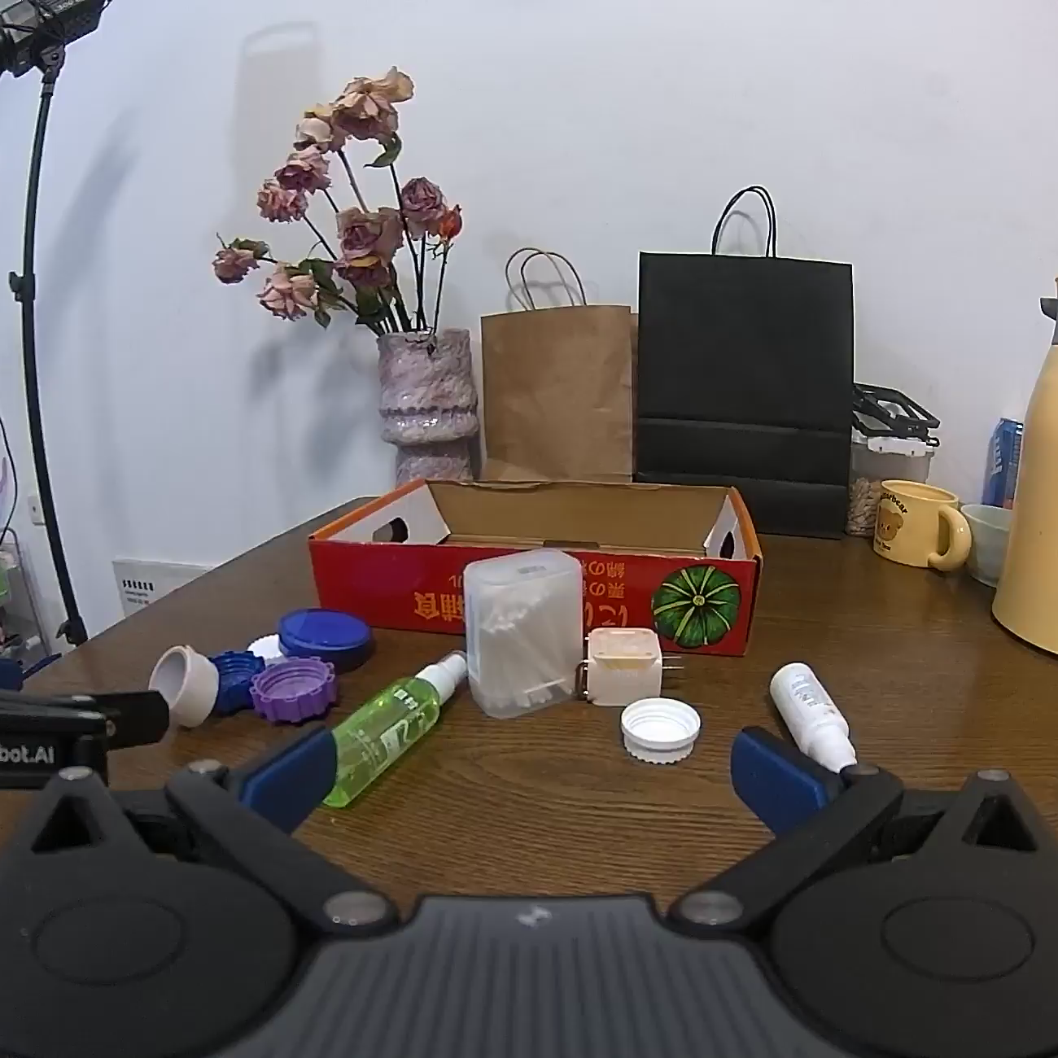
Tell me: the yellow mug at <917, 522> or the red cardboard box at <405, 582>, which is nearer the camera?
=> red cardboard box
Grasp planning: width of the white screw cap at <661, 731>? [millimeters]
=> 41
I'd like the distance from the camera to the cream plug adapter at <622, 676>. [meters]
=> 0.338
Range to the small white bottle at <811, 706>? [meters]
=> 0.287
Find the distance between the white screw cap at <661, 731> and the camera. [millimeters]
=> 295
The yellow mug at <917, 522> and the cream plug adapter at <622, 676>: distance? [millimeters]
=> 423
